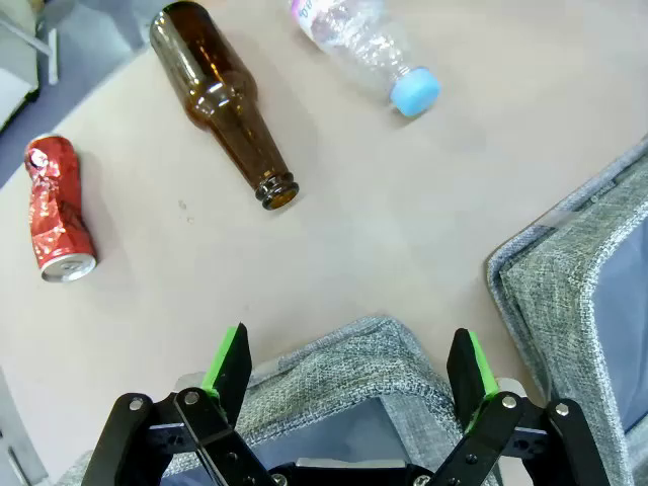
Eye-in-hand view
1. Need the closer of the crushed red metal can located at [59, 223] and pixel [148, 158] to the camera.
crushed red metal can located at [59, 223]
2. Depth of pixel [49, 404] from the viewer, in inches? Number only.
10.7
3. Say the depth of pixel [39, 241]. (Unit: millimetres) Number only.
225
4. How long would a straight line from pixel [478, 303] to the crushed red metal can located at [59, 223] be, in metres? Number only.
0.307
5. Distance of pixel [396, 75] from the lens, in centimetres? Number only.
22.5
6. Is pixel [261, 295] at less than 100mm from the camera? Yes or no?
No
